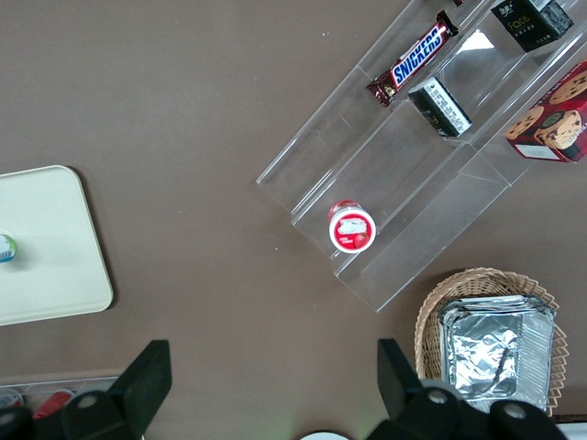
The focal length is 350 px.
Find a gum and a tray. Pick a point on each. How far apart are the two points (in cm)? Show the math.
Gum: at (5, 248), depth ≈ 60.5 cm
Tray: at (50, 248), depth ≈ 62.3 cm
Offset in the image plane ≈ 6.7 cm
Depth offset = 62.3 - 60.5 = 1.8 cm
Total distance = sqrt(offset in the image plane^2 + depth offset^2) = sqrt(6.7^2 + 1.8^2) = 6.9 cm
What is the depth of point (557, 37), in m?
0.391
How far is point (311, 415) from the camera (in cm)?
67.3
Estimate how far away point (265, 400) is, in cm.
67.0
